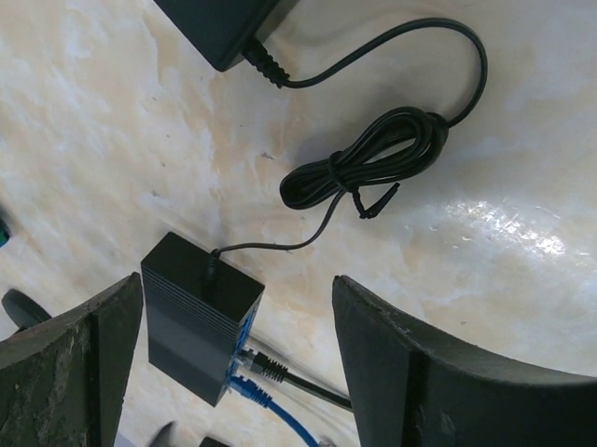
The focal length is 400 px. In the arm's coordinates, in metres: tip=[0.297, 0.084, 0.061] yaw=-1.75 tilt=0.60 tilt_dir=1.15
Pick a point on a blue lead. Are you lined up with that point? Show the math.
Blue lead: pixel (255, 389)
Spot straight below the gripper: (297, 212)
Gap right in the image: about -0.012 m
Gap up in the image: about -0.164 m
Image right, in the arm's axes = (cos(yaw), sin(yaw)) = (cos(-1.75), sin(-1.75)) = (-0.178, -0.984)
Image up, in the arm's axes = (-sin(yaw), cos(yaw)) = (0.984, -0.178)
Move = gap right * image right + gap up * image up = -0.012 * (-0.178, -0.984) + (-0.164) * (0.984, -0.178) = (-0.159, 0.041) m
New position = tip + move = (0.297, 0.084) + (-0.159, 0.041) = (0.138, 0.125) m
Length of the move = sqrt((-0.159)^2 + 0.041^2) = 0.164 m
Lined up (within 0.02 m)? 0.164 >= 0.02, so no
